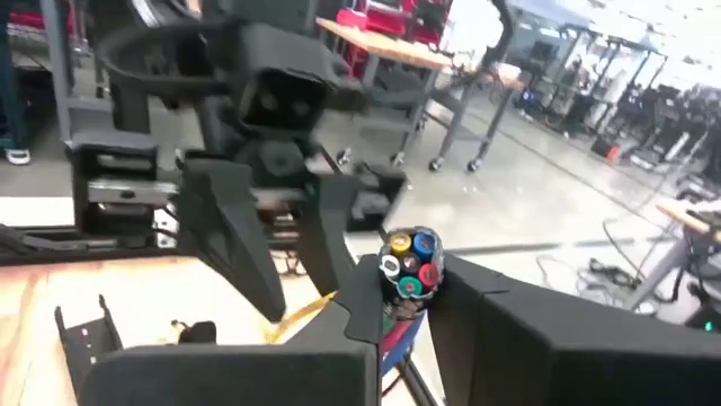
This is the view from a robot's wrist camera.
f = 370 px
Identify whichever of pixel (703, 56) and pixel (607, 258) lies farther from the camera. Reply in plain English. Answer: It would be pixel (703, 56).
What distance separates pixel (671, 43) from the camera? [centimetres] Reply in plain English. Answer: Its depth is about 443 cm.
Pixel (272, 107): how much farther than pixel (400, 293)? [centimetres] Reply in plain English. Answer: 11 cm more distance.
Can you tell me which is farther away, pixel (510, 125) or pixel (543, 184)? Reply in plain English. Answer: Pixel (510, 125), by depth.
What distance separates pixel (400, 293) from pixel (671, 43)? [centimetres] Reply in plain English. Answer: The distance is about 611 cm.
